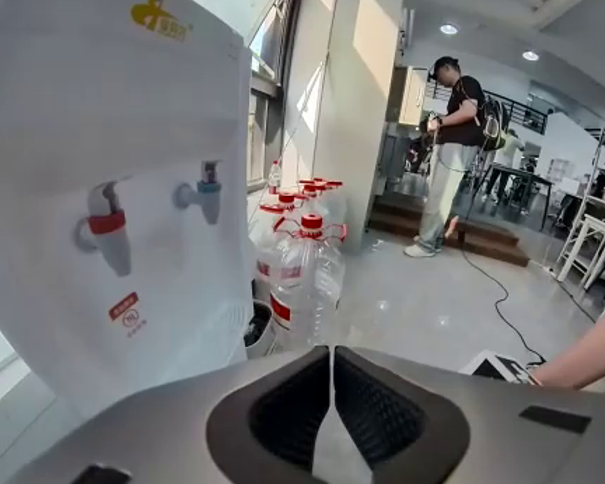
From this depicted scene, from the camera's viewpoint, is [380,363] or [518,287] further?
[518,287]

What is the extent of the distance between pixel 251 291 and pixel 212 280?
0.097 m

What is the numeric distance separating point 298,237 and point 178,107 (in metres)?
0.490

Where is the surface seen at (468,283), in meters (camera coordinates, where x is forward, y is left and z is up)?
(1.275, -1.221, -0.312)

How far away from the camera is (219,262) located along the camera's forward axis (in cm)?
30.5

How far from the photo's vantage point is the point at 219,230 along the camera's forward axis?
0.286 metres

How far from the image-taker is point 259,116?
1.365 meters

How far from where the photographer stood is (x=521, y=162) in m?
2.588

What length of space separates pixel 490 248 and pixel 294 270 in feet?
7.007

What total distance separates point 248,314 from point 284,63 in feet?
5.089

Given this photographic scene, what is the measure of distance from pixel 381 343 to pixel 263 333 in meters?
0.561

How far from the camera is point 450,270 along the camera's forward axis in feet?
4.659

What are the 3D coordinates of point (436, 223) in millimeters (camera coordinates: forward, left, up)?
(1462, -1045, 152)

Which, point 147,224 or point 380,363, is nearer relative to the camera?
point 380,363

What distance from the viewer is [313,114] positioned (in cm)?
126.7

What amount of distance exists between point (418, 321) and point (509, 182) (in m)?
4.182

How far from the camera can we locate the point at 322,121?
1266 mm

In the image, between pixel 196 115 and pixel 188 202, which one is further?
pixel 188 202

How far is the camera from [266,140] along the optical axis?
1441 millimetres

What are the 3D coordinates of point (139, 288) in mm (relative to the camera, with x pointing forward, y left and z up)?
(187, 164, -46)

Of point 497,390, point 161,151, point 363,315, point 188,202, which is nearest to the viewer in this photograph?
point 497,390

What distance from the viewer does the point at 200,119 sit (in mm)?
188

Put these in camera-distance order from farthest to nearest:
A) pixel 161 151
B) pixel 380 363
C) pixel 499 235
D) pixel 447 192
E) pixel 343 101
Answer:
pixel 499 235, pixel 447 192, pixel 343 101, pixel 161 151, pixel 380 363
